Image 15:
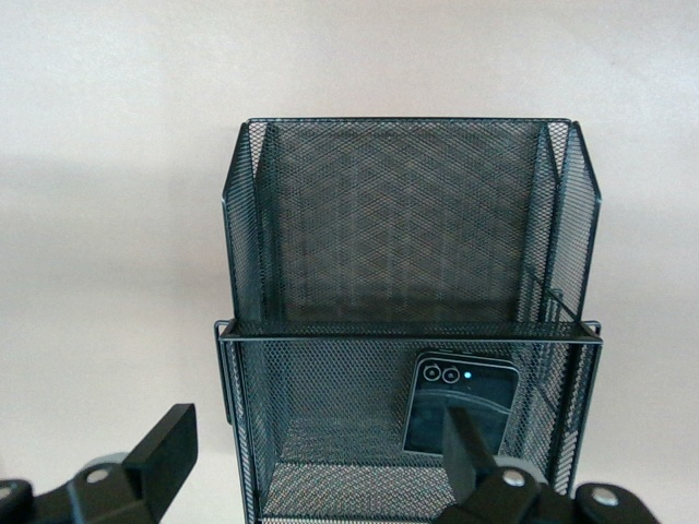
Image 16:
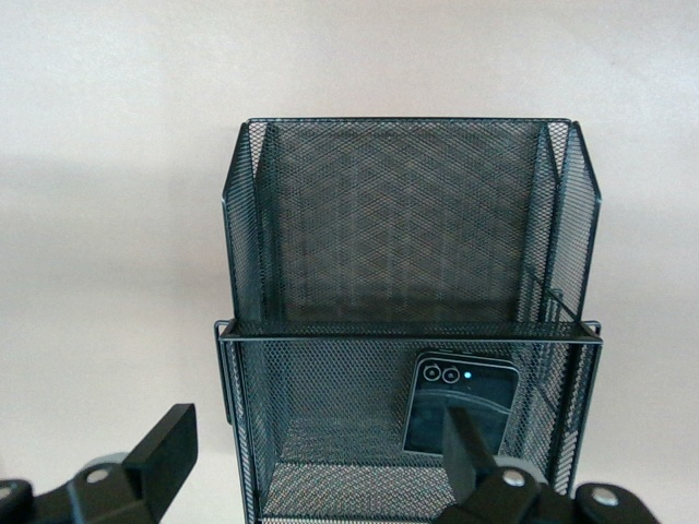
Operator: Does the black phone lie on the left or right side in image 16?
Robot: Right.
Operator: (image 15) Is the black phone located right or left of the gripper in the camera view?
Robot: Right.
